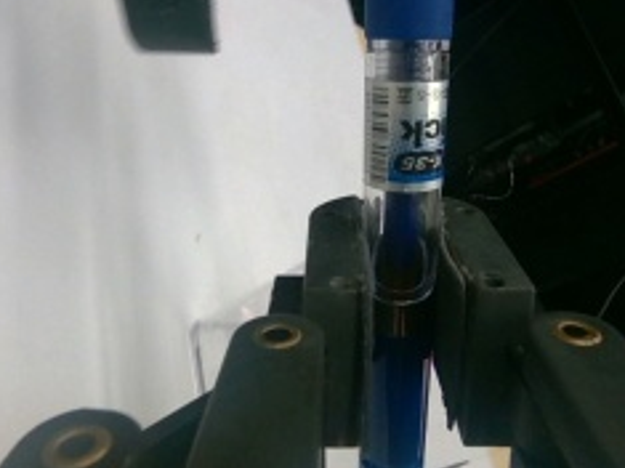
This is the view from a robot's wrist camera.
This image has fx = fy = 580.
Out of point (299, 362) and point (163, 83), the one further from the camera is point (163, 83).
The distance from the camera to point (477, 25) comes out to 157.0 centimeters.
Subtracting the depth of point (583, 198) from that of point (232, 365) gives -186.9 centimeters.
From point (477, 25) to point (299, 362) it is 168.4 centimeters.
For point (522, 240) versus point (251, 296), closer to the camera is point (251, 296).
